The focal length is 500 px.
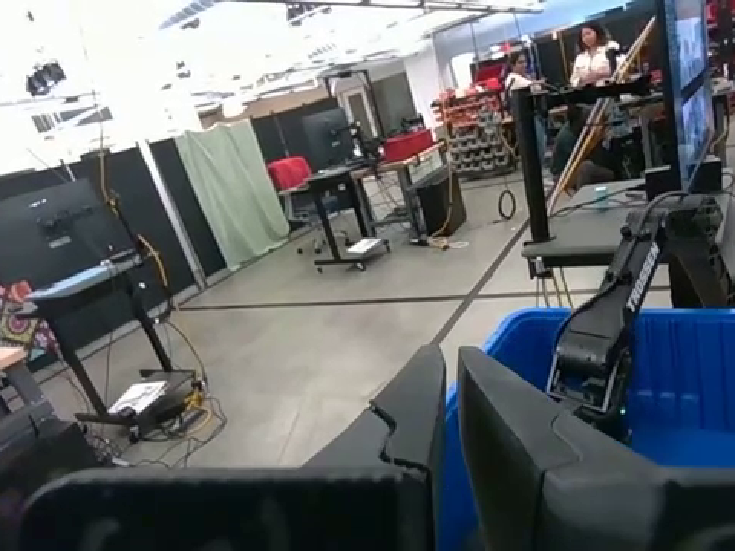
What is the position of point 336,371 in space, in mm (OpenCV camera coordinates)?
(-197, 619, 3224)

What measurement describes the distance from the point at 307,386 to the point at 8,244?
1.870 metres

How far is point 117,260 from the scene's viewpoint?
3299mm

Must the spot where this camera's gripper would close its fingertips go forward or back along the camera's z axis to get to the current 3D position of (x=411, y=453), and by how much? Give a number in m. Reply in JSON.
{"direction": "back", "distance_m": 0.048}

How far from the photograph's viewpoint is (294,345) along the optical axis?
3783mm

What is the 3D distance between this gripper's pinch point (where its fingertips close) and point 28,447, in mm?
2757

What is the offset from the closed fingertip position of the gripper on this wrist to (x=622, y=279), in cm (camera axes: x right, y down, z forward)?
(27.1, -1.6, 43.2)

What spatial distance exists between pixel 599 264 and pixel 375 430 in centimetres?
124.8

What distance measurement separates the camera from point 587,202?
148.7 centimetres

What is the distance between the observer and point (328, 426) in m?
2.682

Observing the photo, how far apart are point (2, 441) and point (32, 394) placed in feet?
0.980

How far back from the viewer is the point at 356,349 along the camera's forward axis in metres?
3.401

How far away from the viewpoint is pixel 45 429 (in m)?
2.418

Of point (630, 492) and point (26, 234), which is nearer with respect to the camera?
point (630, 492)

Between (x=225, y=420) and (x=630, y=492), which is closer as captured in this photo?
(x=630, y=492)

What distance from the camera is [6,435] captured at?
2401 mm

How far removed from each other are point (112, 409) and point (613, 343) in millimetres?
3509

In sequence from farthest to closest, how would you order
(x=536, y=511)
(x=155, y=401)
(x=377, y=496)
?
(x=155, y=401) → (x=536, y=511) → (x=377, y=496)

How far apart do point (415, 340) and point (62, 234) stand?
226.5 centimetres

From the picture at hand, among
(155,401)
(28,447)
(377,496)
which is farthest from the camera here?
(155,401)

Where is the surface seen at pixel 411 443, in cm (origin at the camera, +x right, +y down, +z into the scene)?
(0.6, 2.2, 6.3)

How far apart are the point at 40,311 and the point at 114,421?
31.44 inches

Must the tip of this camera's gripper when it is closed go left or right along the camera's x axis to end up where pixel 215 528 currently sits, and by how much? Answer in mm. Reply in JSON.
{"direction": "left", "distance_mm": 29}

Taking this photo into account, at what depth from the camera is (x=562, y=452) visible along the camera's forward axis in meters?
0.060

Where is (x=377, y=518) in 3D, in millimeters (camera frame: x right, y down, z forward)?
(1, 17, 35)

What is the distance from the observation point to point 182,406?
337.9 cm

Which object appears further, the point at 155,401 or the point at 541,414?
the point at 155,401
